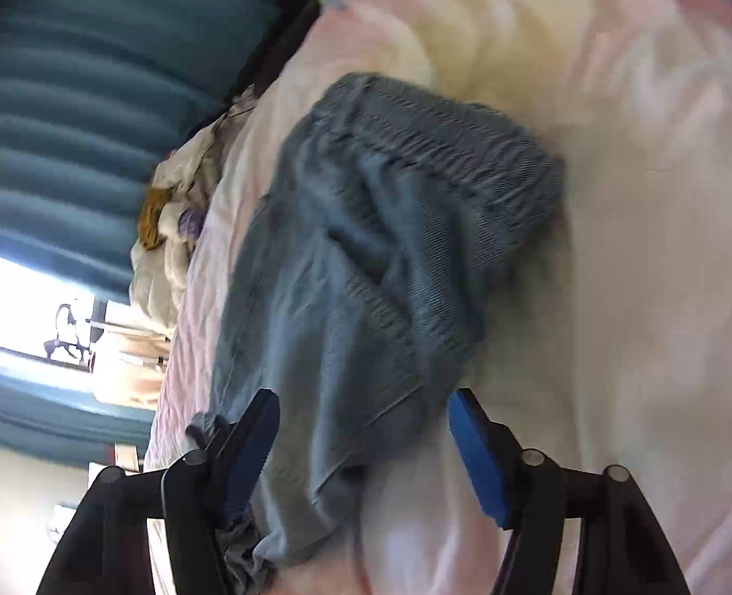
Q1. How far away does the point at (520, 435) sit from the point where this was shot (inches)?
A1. Approximately 5.4 in.

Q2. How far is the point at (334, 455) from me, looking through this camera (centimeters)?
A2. Approximately 16.3 cm.

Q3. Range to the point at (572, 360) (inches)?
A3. Approximately 5.1 in.

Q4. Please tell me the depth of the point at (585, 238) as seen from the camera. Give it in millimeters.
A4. Approximately 136 mm.

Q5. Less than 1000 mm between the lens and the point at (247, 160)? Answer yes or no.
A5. Yes.

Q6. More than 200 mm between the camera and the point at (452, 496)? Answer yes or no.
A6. No.

